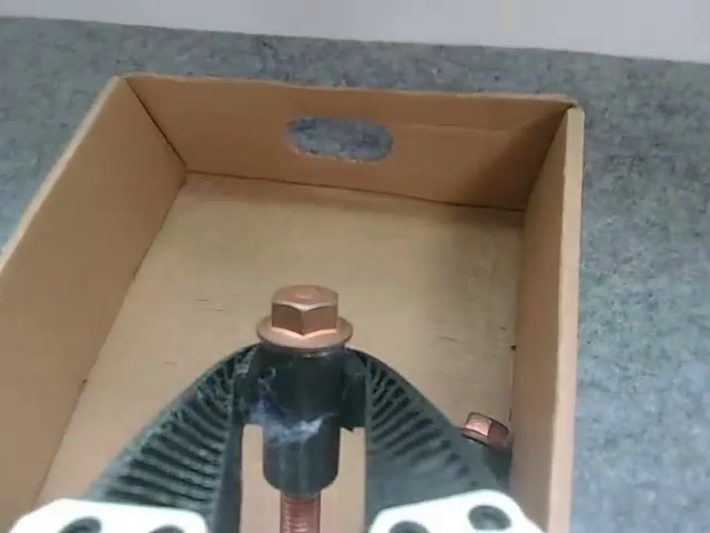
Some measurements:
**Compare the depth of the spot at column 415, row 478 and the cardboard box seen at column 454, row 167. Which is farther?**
The cardboard box seen at column 454, row 167, it's more distant.

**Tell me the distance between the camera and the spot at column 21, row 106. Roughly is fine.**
Its depth is about 36 cm.

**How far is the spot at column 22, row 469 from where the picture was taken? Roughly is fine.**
Depth: 21 cm.

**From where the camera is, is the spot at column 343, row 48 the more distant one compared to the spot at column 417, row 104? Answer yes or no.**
yes

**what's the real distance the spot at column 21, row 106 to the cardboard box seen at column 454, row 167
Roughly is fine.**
I'd say 32 cm.

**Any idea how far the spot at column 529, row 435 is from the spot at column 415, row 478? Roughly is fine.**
Somewhere around 10 cm.

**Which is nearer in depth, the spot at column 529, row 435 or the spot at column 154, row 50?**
It looks like the spot at column 529, row 435 is nearer.

